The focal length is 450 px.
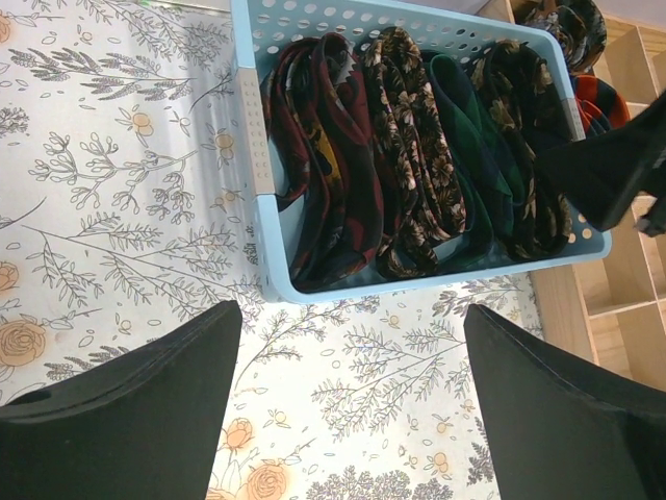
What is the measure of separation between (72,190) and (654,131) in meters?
0.35

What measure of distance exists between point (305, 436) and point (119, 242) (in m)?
0.18

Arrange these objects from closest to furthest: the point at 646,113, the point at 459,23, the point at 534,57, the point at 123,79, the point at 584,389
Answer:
1. the point at 584,389
2. the point at 646,113
3. the point at 123,79
4. the point at 459,23
5. the point at 534,57

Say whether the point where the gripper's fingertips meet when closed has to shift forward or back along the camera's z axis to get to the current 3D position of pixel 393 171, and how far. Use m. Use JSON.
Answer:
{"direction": "forward", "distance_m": 0.168}

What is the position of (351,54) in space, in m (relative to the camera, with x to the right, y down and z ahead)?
(0.013, -0.141, 0.323)

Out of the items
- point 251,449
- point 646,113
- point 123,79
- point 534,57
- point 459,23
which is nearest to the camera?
point 646,113

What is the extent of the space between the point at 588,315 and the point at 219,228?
1.064ft

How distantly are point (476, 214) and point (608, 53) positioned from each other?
37.1 cm

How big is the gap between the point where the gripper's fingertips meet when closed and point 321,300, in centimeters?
10.7

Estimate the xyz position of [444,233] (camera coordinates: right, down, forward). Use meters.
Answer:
(0.083, -0.012, 0.328)

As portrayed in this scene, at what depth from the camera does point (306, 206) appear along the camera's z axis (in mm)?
343

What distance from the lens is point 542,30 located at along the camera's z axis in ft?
1.27

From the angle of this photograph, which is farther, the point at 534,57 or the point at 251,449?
the point at 534,57

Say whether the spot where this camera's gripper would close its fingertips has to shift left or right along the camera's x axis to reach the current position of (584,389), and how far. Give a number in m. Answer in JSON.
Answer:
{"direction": "right", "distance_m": 0.037}

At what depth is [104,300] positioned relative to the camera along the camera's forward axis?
290 mm

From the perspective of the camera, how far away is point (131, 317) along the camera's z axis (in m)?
0.29

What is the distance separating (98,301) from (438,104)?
0.28 meters

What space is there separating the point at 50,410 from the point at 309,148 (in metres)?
0.28

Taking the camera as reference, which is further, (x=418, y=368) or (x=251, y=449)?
(x=418, y=368)

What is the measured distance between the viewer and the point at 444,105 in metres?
0.35

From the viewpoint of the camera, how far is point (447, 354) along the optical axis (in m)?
0.38

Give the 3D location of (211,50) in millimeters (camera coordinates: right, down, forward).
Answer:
(-94, -155, 354)

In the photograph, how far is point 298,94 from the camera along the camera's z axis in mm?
330

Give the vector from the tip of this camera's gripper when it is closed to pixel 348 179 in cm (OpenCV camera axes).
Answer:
(0.4, -7.1, 17.3)

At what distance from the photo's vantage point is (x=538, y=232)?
0.37 meters

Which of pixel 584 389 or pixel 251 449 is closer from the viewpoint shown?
pixel 584 389

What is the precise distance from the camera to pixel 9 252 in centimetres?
27.6
